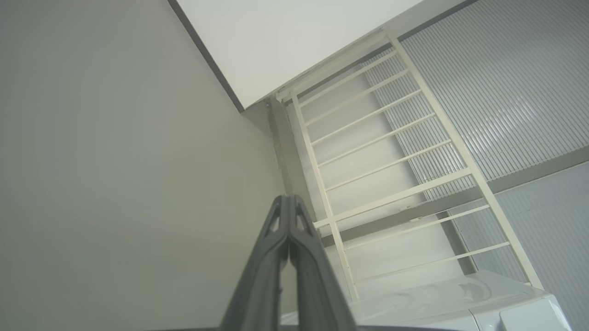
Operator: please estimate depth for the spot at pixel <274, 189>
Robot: 123.2 cm.
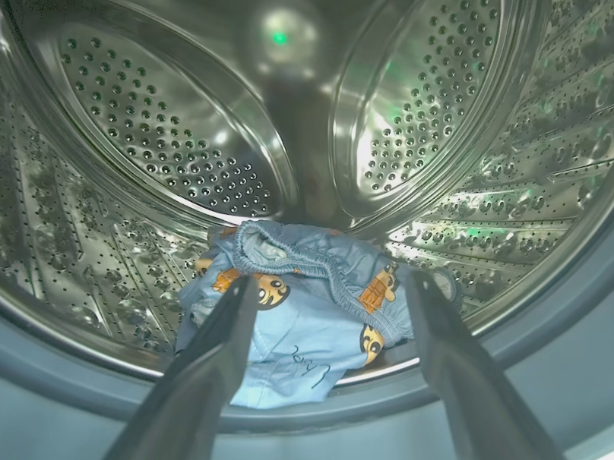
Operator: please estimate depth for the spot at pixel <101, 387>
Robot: 20.3 cm.
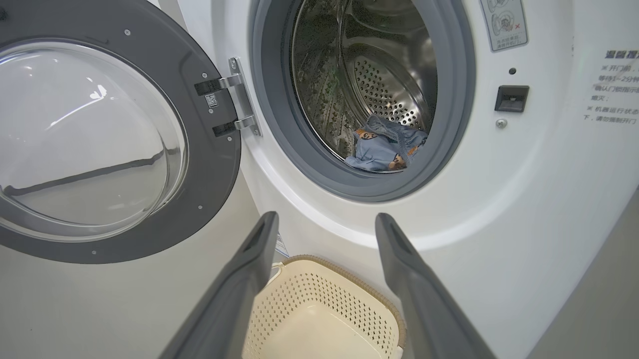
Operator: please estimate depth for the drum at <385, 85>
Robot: 58.1 cm.
